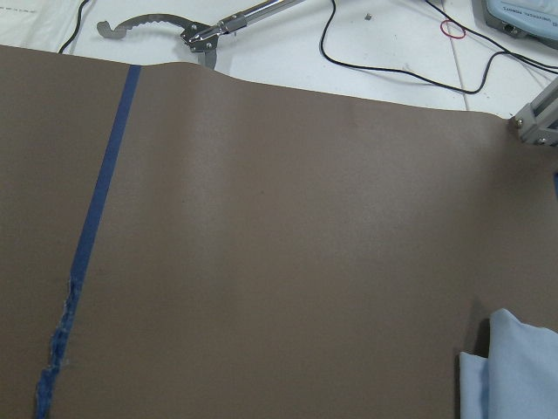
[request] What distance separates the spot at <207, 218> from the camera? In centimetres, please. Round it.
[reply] 31 cm
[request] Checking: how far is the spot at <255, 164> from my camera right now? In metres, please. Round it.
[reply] 0.34 m
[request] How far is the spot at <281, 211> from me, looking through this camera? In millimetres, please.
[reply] 319 mm
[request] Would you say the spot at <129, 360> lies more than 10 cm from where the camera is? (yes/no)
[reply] yes
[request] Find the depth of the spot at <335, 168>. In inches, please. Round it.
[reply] 14 in
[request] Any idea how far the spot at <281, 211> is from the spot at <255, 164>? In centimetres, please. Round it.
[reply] 5 cm
